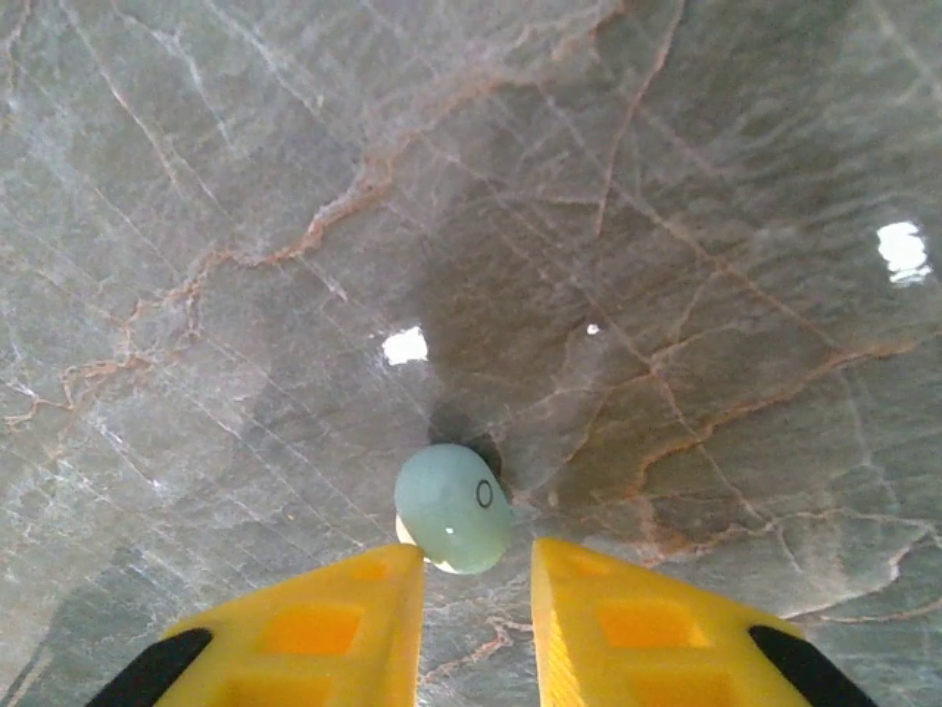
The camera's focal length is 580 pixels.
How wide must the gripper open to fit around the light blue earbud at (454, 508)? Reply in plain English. Somewhere near 1.8 centimetres.
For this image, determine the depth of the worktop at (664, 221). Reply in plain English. About 6.2 centimetres.
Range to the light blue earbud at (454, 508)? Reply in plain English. The depth is 8.5 centimetres.
